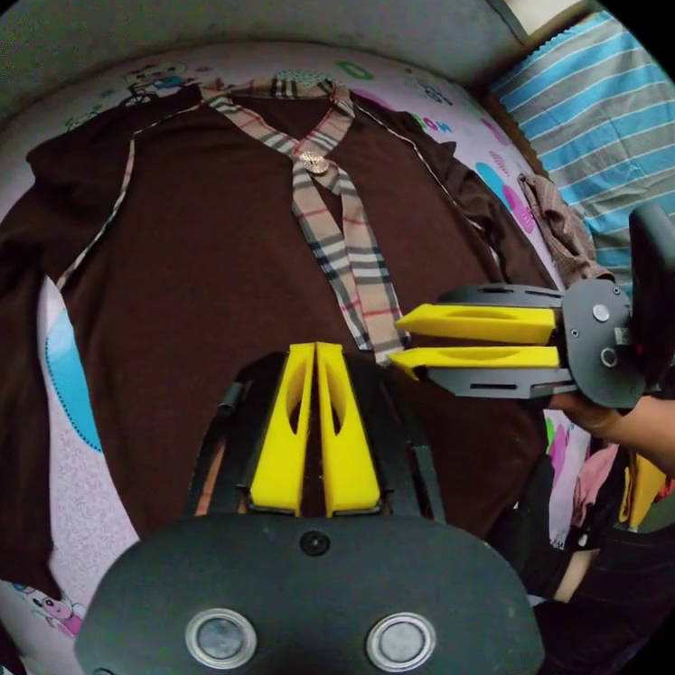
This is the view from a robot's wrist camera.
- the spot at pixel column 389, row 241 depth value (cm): 27.4
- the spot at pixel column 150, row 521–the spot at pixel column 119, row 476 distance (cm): 4.4
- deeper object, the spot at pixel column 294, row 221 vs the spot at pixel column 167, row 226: spot at pixel column 294, row 221
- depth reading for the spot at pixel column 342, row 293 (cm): 23.5
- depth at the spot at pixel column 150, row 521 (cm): 13.0
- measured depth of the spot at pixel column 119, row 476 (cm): 12.9
